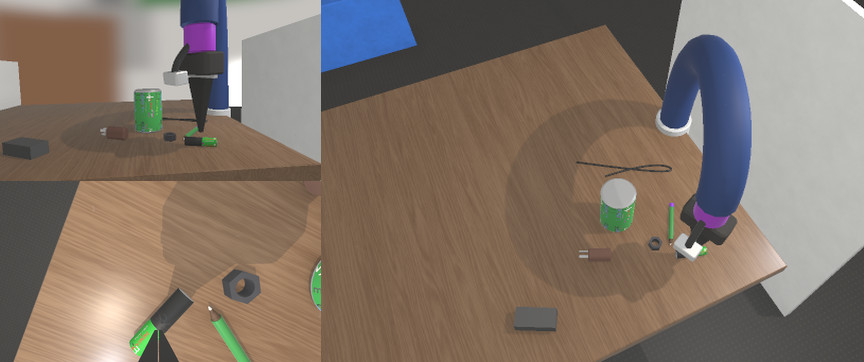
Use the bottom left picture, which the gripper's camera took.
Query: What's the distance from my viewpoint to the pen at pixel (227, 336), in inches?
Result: 5.1 inches.
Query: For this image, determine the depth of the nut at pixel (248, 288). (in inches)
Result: 5.1 inches.
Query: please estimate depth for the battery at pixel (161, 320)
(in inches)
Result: 4.6 inches.
